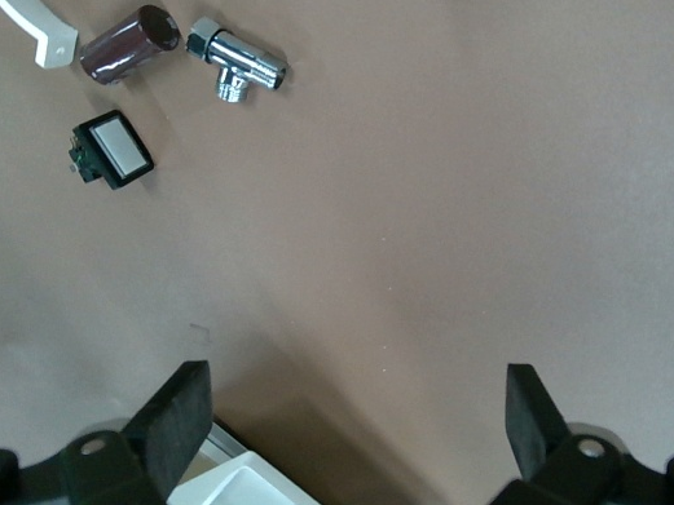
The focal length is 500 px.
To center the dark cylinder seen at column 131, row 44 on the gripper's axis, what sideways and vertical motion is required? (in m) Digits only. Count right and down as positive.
[-0.147, -0.145]
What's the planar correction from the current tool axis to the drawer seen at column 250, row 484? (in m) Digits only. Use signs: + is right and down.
[-0.092, 0.162]
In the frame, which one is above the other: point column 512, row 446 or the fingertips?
the fingertips
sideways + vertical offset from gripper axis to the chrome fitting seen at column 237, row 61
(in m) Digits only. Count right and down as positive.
[-0.080, -0.134]
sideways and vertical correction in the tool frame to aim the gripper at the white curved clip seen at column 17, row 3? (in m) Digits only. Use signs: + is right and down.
[-0.232, -0.177]
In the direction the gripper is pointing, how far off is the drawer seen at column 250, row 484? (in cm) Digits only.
18.5
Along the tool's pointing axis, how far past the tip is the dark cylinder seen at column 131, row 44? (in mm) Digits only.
150
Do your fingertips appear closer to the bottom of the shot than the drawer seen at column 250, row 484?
no
